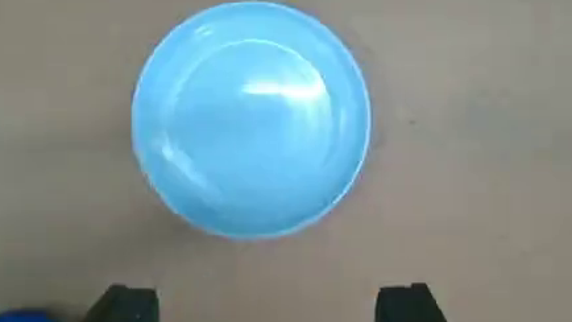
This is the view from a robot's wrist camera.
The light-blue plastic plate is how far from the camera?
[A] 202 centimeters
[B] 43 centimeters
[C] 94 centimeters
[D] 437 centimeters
B
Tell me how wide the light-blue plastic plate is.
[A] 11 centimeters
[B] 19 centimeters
B
